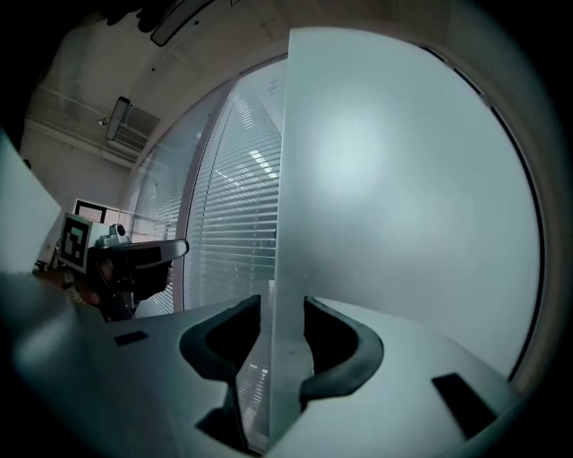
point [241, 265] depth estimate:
28.6cm
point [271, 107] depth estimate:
34.0cm
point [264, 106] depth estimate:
35.6cm
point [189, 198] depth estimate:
41.6cm
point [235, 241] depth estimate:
30.5cm
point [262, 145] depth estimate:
32.1cm
